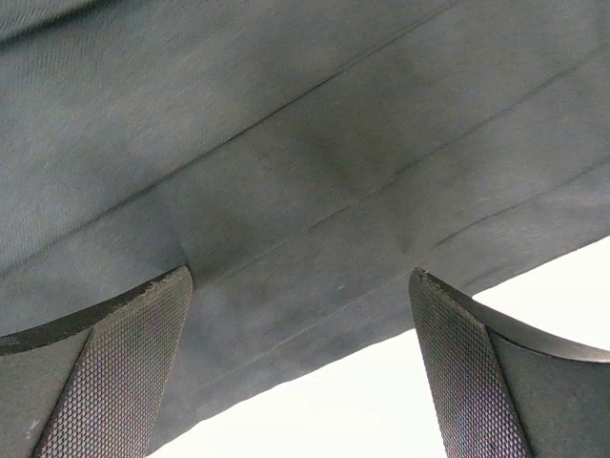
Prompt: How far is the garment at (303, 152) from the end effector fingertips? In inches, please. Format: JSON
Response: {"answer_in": 1.9}

